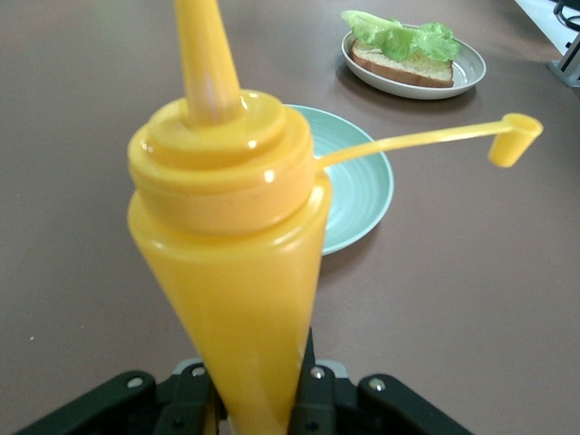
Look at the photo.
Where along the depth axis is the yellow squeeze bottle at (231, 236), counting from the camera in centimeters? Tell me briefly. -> That's 6.6 cm.
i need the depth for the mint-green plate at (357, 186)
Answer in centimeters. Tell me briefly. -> 32.7 cm or so.
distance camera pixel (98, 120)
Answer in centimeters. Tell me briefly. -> Maybe 38.6 cm.
